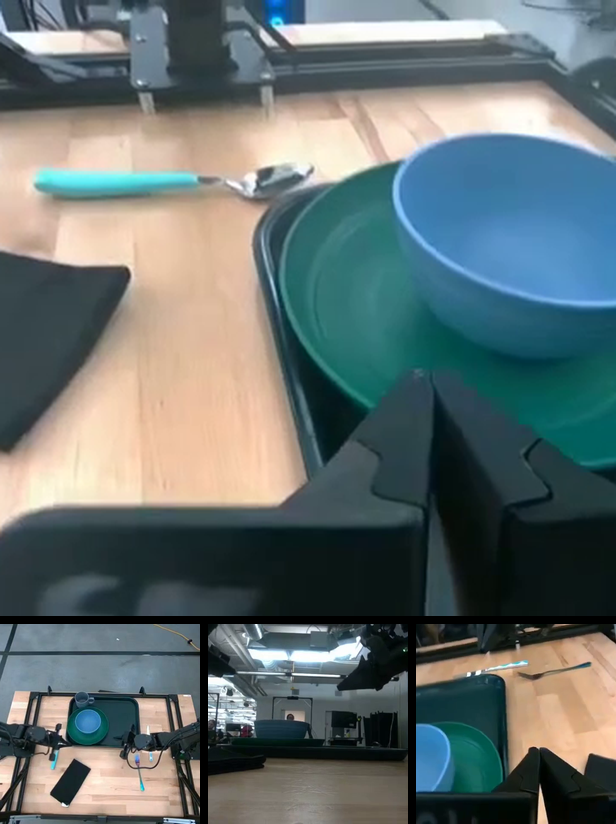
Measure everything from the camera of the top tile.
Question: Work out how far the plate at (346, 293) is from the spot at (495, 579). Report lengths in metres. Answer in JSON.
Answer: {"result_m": 0.266}

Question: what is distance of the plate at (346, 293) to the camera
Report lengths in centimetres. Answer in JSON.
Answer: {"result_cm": 32.6}

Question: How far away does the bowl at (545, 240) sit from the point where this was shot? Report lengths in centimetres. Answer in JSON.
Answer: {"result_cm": 32.4}

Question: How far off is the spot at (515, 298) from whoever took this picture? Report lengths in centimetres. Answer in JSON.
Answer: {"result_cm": 22.2}

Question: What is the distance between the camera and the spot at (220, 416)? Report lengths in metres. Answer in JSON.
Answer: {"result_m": 0.282}

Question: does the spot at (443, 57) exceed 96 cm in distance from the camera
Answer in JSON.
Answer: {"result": false}

